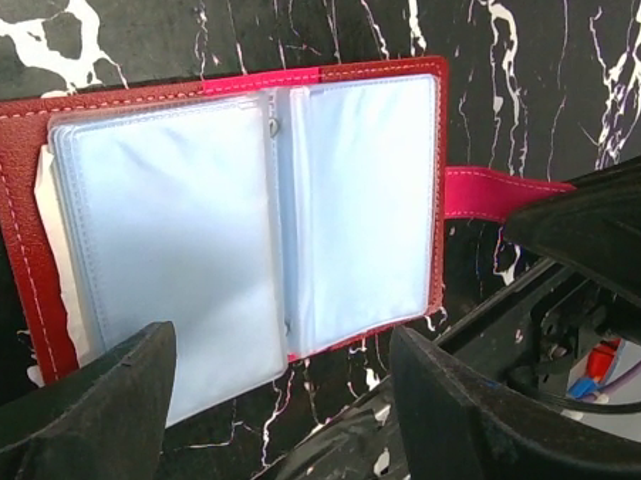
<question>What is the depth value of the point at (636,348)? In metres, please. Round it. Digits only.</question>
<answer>0.47</answer>
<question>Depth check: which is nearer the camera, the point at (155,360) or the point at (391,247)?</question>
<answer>point at (155,360)</answer>
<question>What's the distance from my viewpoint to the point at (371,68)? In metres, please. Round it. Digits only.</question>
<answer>0.20</answer>
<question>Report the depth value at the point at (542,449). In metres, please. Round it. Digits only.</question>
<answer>0.07</answer>
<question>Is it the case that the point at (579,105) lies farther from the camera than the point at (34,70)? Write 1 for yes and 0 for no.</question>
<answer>1</answer>
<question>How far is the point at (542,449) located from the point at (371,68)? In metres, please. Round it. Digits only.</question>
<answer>0.15</answer>
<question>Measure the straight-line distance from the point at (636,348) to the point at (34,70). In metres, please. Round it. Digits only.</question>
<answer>0.49</answer>
